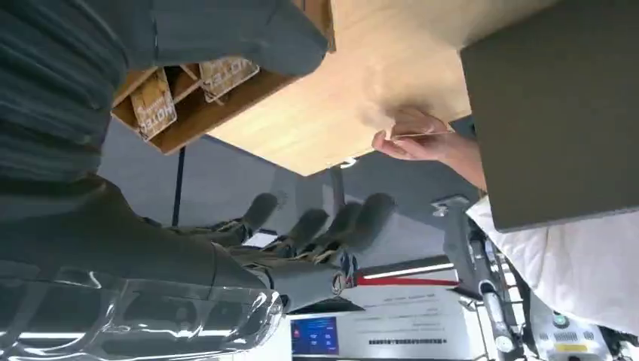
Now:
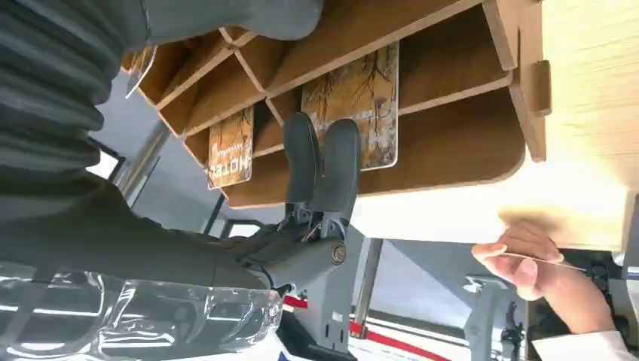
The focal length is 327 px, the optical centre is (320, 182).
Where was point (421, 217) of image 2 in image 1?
[332, 139]
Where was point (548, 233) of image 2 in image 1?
[428, 112]
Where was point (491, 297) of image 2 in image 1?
[458, 215]
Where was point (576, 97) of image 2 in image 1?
out of view
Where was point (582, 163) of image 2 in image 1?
[407, 40]
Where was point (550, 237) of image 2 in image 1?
[432, 115]
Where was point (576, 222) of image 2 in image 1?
[438, 95]
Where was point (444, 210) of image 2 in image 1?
[344, 124]
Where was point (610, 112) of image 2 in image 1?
out of view
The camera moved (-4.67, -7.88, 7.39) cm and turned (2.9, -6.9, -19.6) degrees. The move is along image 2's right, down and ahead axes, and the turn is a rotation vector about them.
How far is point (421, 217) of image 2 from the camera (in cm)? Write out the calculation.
Match in image 1: (332, 139)
Lens distortion: small
Without the rotation = (332, 139) rotated by (-2.9, 6.9, 19.6) degrees = (382, 168)
Disparity in y = 168 - 217 = -49 px
Pixels from centre = 168 - 182 = -14 px
Depth = (focal length * move down - pixels from centre * move ahead) / disparity = (327 * (-7.88) - (-14) * 7.39) / (-49) = (-2576.76 - (-103.46)) / (-49) = -2473.3 / (-49) = 50.5 cm
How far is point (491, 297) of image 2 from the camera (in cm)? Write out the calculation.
Match in image 1: (458, 215)
Lens distortion: small
Without the rotation = (458, 215) rotated by (-2.9, 6.9, 19.6) degrees = (484, 289)
Disparity in y = 289 - 297 = -8 px, too small to triangulate
Depth: about 307.4 cm
